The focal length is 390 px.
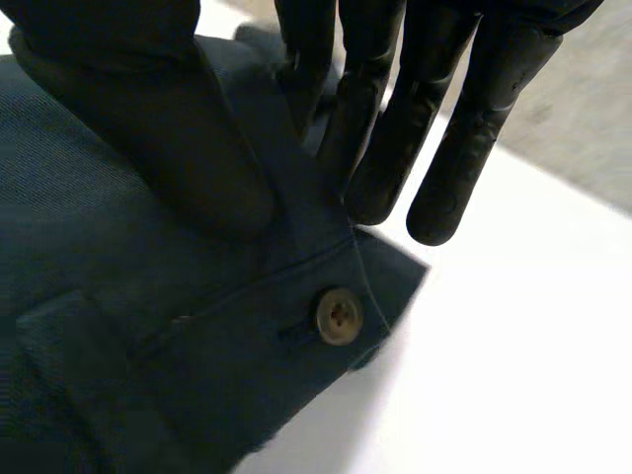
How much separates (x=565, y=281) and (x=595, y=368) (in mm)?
105

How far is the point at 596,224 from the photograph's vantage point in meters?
0.54

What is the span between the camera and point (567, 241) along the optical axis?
0.50 meters

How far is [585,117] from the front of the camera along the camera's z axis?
57.8 cm

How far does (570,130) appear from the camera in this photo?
1.948ft

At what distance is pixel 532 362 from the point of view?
1.180 ft

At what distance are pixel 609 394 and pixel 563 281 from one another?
12.8 centimetres

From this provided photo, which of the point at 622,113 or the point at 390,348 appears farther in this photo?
the point at 622,113

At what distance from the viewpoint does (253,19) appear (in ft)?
2.72

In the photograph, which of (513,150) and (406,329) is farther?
(513,150)

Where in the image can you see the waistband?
(119, 297)

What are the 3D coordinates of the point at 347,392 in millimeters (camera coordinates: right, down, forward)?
(26, 120, 293)

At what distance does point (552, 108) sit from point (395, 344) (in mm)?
495

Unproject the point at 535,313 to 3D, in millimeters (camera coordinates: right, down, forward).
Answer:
(232, 83, 401)

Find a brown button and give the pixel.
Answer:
(338, 316)

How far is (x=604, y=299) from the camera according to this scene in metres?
0.44

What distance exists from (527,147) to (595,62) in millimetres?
142

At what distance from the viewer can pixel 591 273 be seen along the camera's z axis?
466 millimetres

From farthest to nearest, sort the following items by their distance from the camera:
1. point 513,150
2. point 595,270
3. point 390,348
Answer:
point 513,150 → point 595,270 → point 390,348
